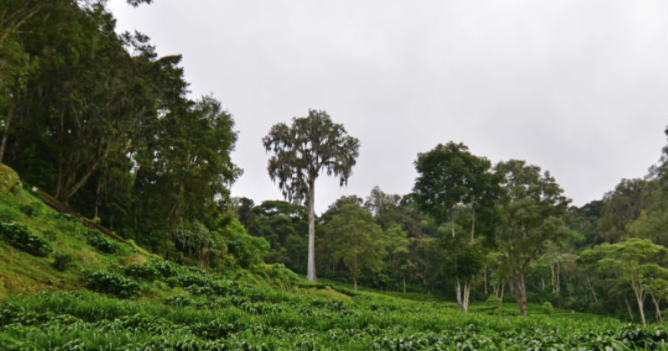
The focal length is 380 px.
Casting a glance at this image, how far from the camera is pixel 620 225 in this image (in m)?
42.9

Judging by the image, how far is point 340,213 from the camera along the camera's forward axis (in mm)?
46123

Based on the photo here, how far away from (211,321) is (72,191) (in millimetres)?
15543

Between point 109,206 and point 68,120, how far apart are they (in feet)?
14.5

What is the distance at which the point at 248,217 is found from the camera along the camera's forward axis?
5130 cm

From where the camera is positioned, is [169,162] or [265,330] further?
[169,162]

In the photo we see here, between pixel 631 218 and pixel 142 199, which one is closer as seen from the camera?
pixel 142 199

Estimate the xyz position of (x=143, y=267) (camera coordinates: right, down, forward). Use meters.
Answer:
(-5.06, 2.60, 11.28)

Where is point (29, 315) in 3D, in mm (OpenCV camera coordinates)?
(-4526, 2177, 6484)

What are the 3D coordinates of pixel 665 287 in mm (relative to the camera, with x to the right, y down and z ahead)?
(26030, 8739, 25277)

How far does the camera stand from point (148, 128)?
20.7 m

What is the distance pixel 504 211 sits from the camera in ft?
79.5

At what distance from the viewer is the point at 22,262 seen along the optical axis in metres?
9.11

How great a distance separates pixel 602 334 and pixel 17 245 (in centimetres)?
1172

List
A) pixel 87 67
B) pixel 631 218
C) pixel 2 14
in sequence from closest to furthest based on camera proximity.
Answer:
pixel 2 14, pixel 87 67, pixel 631 218

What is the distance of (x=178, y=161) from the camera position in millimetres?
20886

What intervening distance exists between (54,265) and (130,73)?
13689 mm

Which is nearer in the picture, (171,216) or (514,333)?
(514,333)

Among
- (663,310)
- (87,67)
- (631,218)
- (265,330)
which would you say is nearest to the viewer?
(265,330)

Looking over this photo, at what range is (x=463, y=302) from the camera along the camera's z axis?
25.8 meters

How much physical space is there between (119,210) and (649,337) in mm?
22878

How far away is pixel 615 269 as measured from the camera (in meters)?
30.7

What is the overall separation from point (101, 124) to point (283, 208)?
40300 millimetres
